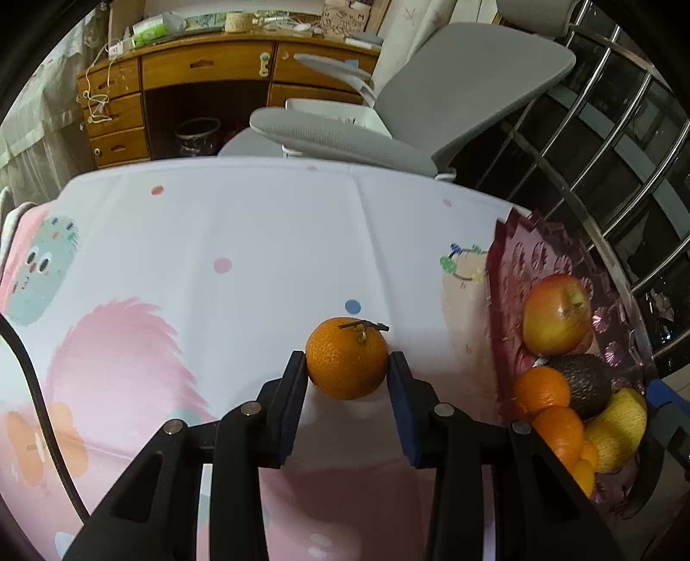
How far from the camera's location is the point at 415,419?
0.076 metres

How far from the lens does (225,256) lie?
166 mm

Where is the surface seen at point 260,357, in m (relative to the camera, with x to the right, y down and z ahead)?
(-0.046, 0.036, 0.140)

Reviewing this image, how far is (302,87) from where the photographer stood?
684 mm

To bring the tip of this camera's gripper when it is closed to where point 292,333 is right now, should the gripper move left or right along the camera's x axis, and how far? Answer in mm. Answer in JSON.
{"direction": "left", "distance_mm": 30}

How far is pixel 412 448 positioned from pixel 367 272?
0.134 meters

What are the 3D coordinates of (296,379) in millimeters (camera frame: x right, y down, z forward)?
(-18, 34, 99)

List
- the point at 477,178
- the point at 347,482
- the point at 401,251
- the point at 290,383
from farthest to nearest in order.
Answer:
the point at 477,178, the point at 401,251, the point at 347,482, the point at 290,383

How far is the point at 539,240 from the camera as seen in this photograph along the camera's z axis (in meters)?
0.186

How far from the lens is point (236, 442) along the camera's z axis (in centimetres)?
6.3

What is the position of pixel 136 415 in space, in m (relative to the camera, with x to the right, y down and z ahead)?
(-0.115, 0.068, 0.102)

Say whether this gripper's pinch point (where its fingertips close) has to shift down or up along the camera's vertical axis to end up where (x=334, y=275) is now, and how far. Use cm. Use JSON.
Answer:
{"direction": "up", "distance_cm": 4.7}

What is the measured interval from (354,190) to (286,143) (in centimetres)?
9.4

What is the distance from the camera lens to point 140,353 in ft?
0.393

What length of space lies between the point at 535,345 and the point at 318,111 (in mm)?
729

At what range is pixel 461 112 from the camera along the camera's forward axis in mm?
331

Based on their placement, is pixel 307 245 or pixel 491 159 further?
pixel 491 159

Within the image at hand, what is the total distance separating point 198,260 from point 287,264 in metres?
0.063

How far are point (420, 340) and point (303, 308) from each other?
0.079m

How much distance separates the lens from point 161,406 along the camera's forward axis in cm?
11.0

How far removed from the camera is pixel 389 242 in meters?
0.209

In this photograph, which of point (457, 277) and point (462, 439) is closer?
point (462, 439)

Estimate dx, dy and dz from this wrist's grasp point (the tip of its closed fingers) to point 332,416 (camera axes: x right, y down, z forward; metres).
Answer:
(-0.006, 0.032, 0.003)

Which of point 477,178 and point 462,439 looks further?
point 477,178

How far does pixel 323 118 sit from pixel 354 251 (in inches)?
7.10

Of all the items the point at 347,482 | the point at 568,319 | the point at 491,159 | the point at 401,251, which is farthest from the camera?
the point at 491,159

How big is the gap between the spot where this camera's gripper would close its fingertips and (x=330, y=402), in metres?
0.027
